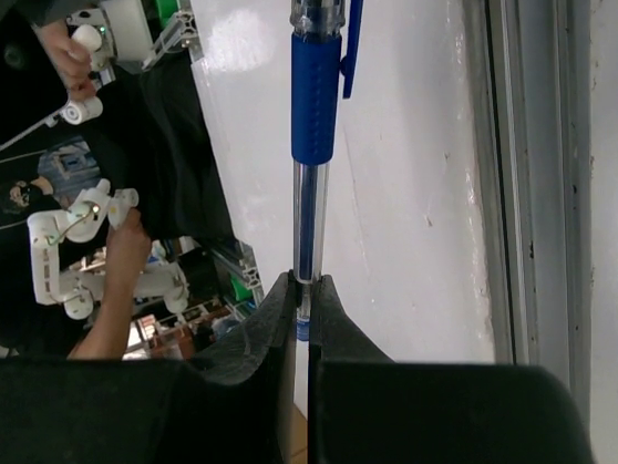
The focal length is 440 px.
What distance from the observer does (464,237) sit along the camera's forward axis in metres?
0.284

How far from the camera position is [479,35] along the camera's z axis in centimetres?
23.6

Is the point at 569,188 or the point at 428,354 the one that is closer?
the point at 569,188

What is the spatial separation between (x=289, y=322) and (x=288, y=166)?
1.388ft

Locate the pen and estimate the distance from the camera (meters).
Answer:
[316, 86], 0.094 meters

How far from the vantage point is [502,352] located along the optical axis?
0.293 meters

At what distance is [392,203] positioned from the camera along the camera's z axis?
345 millimetres

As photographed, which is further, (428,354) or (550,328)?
(428,354)

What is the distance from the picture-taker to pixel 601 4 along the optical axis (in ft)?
0.580

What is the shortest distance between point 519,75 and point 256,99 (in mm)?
366

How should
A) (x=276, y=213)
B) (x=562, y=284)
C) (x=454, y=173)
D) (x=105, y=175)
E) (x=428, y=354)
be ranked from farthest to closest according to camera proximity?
1. (x=105, y=175)
2. (x=276, y=213)
3. (x=428, y=354)
4. (x=454, y=173)
5. (x=562, y=284)

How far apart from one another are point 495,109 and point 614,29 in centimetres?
7.3

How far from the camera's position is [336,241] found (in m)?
0.459

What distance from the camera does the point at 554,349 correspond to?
0.257 metres

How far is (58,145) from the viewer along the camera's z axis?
2.917 ft

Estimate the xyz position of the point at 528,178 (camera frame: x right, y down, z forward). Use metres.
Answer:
(0.122, -0.030, 0.236)

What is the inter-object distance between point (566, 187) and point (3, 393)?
0.799ft

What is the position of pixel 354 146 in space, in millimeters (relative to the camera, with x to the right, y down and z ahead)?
(39, -72, 368)
